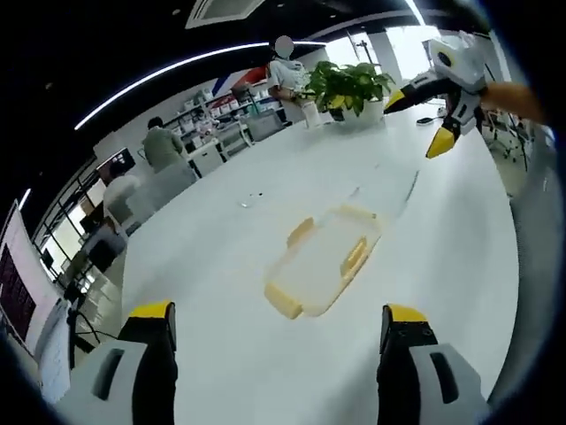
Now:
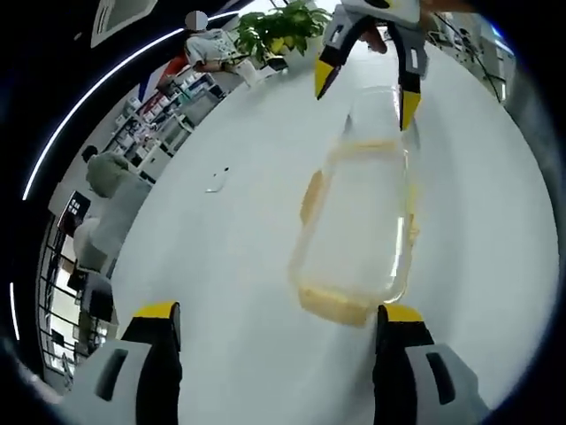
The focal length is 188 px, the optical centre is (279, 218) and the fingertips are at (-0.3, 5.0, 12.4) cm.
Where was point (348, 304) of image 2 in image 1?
[299, 306]
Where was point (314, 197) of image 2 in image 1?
[303, 234]
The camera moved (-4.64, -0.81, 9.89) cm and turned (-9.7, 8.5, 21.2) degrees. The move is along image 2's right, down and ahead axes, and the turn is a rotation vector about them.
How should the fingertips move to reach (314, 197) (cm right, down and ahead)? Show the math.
In image 1: (303, 234)
Lens distortion: small
Corrected for the turn = (303, 234) rotated by (9.7, -8.5, -21.2) degrees = (274, 198)
Parallax in x = 274 - 314 = -40 px
Pixels from centre = 274 - 279 = -5 px
Depth = (focal length × move right - pixels from centre × move ahead) / parallax = (188 × (-4.64) - (-5) × 9.89) / (-40) = (-872.32 - (-49.45)) / (-40) = -822.87 / (-40) = 20.6 cm
Right of the camera = (x - centre x) × depth / focal length = (314 - 279) × 20.6 / 188 = 3.8 cm
Down from the camera = (y - centre y) × depth / focal length = (197 - 218) × 20.6 / 188 = -2.3 cm
Offset = (right, down, depth) - fingertips = (3.8, -2.3, 20.6) - (-0.3, 5.0, 12.4) = (4.1, -7.3, 8.2) cm
Between the fingers? no
